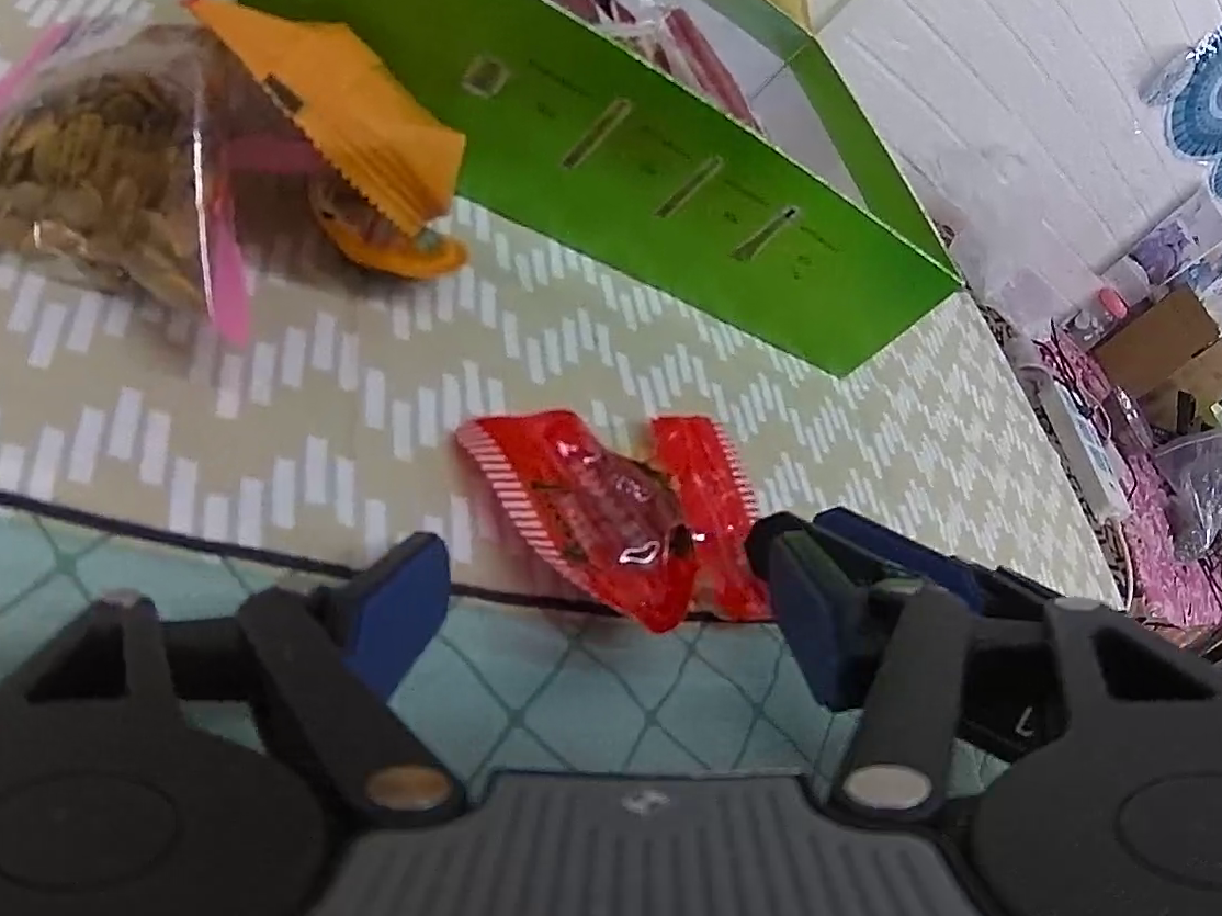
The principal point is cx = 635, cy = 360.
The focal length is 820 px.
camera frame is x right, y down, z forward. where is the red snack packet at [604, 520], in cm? (-1.1, 3.9, 18.6)
